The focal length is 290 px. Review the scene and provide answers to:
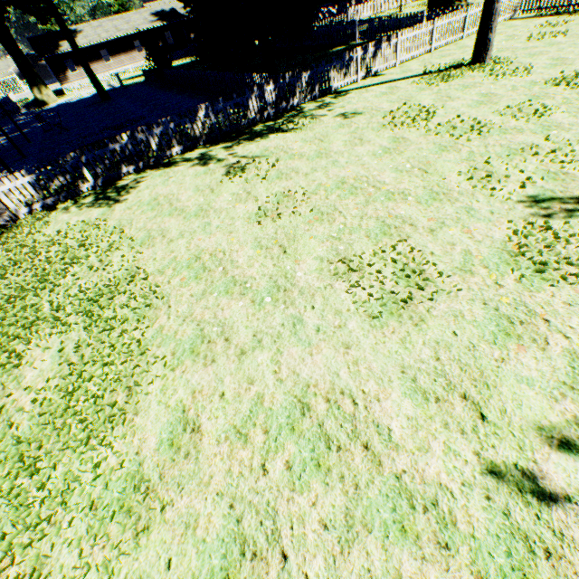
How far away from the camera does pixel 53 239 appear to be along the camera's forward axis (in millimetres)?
8227

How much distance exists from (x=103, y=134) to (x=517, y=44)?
21809 mm

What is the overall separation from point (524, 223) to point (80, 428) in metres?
7.52

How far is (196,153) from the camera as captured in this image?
1122cm

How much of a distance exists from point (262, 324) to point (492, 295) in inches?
132

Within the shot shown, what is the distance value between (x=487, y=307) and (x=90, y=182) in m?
13.6

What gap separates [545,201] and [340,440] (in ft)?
18.5

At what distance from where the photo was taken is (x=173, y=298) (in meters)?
5.43

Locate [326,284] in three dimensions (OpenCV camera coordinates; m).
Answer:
(0.62, -0.08, 4.89)

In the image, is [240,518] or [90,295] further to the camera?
[90,295]

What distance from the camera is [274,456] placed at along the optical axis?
3195mm

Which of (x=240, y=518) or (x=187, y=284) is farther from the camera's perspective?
(x=187, y=284)

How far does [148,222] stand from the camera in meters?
7.87

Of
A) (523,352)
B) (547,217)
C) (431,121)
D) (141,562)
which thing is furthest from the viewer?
(431,121)

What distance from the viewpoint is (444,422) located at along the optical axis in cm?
310

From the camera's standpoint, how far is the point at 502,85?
32.1ft

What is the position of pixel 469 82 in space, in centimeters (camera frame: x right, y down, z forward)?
(662, -762, 1067)

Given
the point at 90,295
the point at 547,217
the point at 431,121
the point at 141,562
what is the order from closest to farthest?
the point at 141,562, the point at 547,217, the point at 90,295, the point at 431,121

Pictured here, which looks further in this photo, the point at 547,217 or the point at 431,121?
the point at 431,121

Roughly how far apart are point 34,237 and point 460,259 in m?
11.2

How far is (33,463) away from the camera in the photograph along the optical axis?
369 centimetres

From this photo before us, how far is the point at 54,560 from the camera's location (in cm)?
293

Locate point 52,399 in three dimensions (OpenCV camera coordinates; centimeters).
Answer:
(-355, 165, 434)
